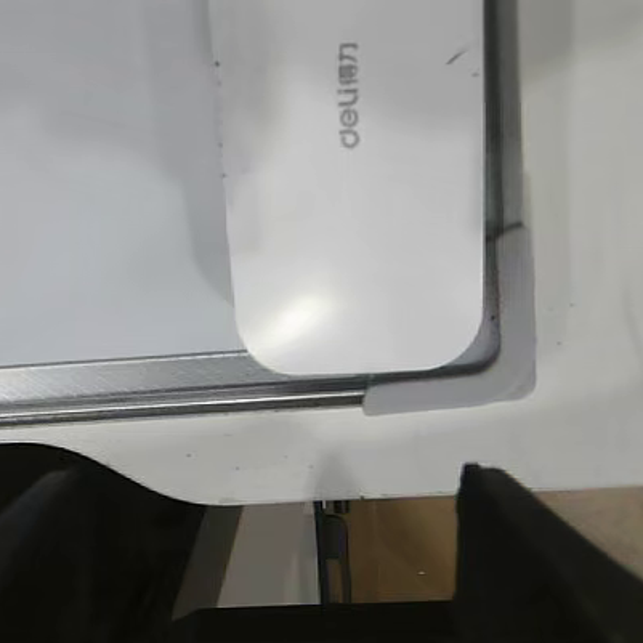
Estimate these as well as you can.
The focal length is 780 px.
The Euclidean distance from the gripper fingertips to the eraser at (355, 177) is 9.2 centimeters.
